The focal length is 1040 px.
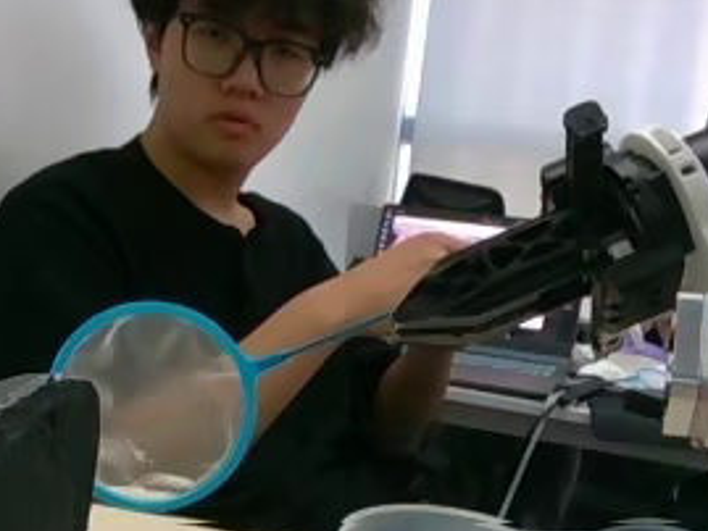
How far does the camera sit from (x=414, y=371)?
1.14 meters

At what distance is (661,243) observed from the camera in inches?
14.89

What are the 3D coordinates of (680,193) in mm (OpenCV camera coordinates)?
(119, -26, 378)

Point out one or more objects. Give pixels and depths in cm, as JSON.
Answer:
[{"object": "person", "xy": [222, 227], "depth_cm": 104.9}]

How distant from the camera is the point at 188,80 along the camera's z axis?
3.199 ft

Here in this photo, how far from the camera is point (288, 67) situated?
96.4 centimetres

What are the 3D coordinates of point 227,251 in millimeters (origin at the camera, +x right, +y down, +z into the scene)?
(-128, -13, 1050)

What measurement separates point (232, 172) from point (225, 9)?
16.2cm

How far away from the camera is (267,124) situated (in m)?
1.00

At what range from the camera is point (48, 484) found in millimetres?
86

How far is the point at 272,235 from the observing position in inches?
43.71

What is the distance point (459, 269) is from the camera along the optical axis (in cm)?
38.7
